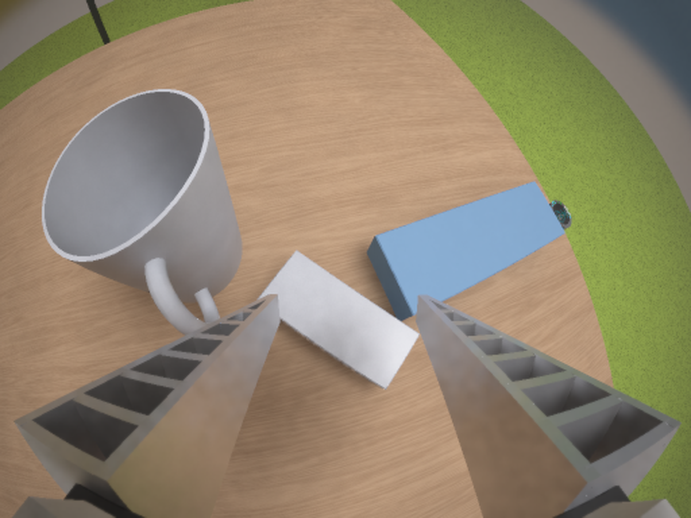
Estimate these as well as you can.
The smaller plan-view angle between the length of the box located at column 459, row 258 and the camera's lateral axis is 23 degrees.
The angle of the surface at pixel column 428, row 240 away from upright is 90 degrees.
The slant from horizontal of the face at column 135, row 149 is 86 degrees.
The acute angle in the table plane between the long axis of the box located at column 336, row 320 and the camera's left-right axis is 34 degrees.
